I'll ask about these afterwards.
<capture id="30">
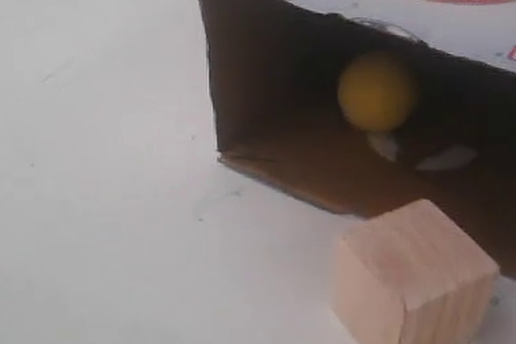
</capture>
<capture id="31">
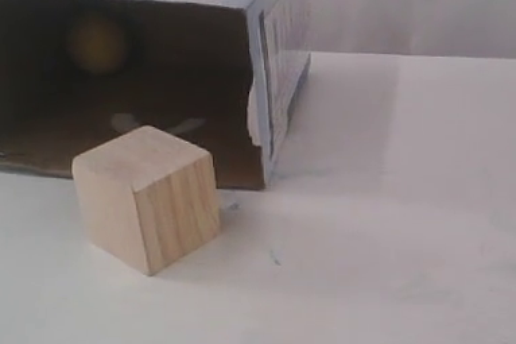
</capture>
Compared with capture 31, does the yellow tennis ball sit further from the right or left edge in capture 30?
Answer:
Left.
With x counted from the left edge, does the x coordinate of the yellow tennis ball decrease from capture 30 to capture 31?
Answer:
Yes.
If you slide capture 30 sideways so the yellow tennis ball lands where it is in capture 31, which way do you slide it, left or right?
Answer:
Left.
